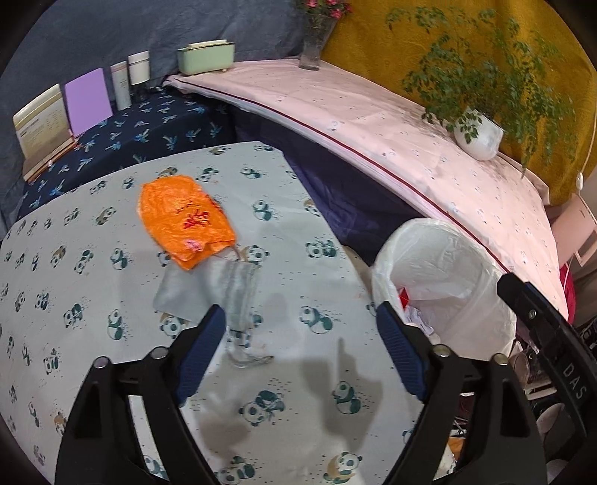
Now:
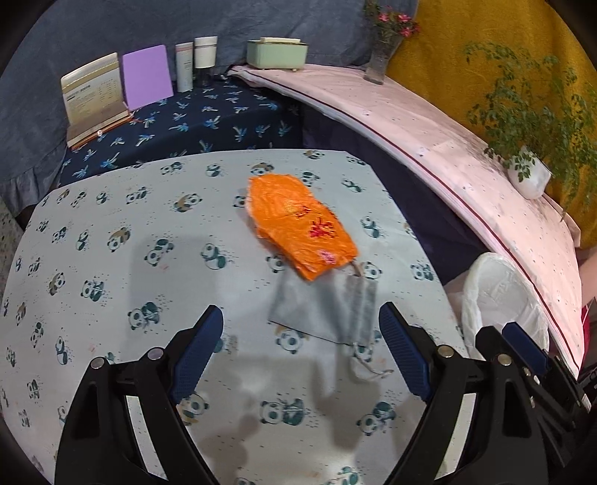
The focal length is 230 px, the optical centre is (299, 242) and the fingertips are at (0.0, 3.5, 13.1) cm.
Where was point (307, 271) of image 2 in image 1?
[180, 261]
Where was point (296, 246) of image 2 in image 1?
[167, 239]
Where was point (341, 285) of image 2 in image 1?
[218, 272]
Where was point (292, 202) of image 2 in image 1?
[180, 199]
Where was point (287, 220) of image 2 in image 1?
[167, 217]
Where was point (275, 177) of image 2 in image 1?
[165, 180]
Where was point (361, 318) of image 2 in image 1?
[232, 302]
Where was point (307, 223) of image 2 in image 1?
[184, 216]
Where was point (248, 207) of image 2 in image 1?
[139, 211]
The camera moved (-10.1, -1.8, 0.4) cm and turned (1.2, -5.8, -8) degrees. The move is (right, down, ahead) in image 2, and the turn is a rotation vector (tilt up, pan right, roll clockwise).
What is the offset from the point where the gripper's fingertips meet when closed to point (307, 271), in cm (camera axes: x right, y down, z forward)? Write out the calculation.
Same point in image 1: (180, 261)
Lens distortion: too large to triangulate
Depth by eye: about 20.8 cm
Right of the camera = (x - centre x) * depth / focal length = (307 - 299) * 20.8 / 230 = 0.7 cm
Down from the camera = (y - centre y) * depth / focal length = (271 - 242) * 20.8 / 230 = 2.6 cm
Offset = (right, down, depth) - fingertips = (0.7, 2.6, 20.8) - (0.0, 3.5, 13.1) = (0.7, -0.9, 7.7) cm
Is that point where the fingertips would close? no
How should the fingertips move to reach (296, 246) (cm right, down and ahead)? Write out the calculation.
Same point in image 1: (167, 239)
Lens distortion: too large to triangulate
Depth by eye: about 20.1 cm
Right of the camera = (x - centre x) * depth / focal length = (296 - 299) * 20.1 / 230 = -0.3 cm
Down from the camera = (y - centre y) * depth / focal length = (246 - 242) * 20.1 / 230 = 0.3 cm
Offset = (right, down, depth) - fingertips = (-0.3, 0.3, 20.1) - (0.0, 3.5, 13.1) = (-0.3, -3.2, 7.0) cm
Is that point where the fingertips would close? no
